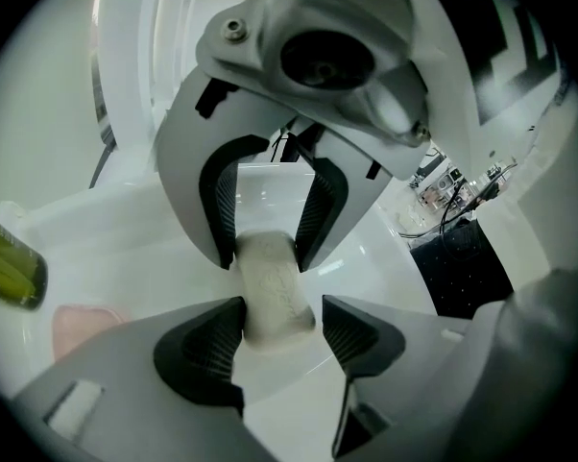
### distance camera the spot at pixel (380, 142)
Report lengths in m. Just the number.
0.066

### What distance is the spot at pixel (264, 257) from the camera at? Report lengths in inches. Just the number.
3.2

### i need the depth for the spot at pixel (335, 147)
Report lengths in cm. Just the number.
7.1

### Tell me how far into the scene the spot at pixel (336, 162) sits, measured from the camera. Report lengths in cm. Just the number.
7.7

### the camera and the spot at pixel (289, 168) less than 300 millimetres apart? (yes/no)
yes

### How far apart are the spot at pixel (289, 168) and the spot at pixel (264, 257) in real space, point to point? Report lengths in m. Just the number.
0.148

